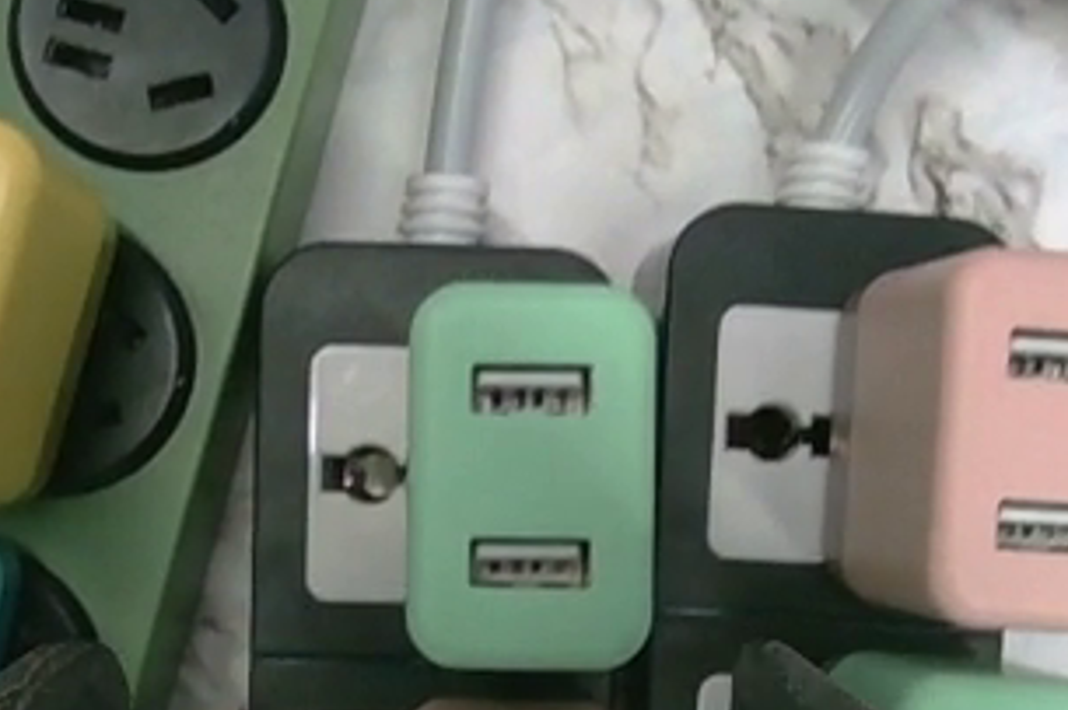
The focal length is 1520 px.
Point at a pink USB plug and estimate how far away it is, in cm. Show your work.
Position in the image: (1017, 344)
Endpoints: (991, 628), (1019, 248)
Size in pixels = sqrt((1019 - 991)^2 + (628 - 248)^2) = 381 px
Physical size: about 4.0 cm
Depth = focal length * physical size / size in pixels = 1520 * 4.0 / 381 = 16.0 cm
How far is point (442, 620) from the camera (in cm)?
15.7
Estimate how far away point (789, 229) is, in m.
0.204
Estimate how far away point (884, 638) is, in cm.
20.2
